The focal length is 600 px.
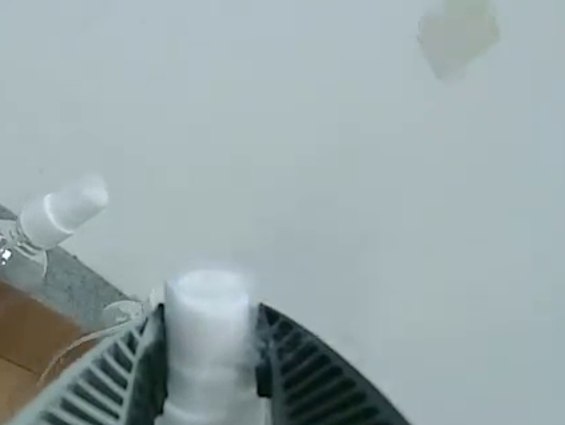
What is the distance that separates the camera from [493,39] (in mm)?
539

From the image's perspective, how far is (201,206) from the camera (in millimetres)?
542

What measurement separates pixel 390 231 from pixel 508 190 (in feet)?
0.377

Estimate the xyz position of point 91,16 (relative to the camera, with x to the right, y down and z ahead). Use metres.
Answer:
(-0.147, -0.150, 0.472)

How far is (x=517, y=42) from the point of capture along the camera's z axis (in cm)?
54.1

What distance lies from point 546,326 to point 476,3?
338 millimetres

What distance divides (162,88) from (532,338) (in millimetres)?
458

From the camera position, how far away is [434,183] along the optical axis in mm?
569

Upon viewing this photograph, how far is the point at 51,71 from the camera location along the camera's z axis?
1.580 ft

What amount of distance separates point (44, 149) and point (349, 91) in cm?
26.2

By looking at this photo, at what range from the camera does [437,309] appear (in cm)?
61.7

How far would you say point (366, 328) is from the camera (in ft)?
2.016

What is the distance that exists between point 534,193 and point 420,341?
18.3 cm

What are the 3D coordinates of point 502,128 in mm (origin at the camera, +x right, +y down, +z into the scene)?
(196, -74, 561)

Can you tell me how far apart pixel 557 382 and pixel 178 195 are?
0.472 meters

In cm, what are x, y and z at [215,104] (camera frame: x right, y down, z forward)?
(-5.6, -9.0, 51.2)

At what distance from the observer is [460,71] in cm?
54.0

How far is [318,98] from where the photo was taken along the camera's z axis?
52.9 cm
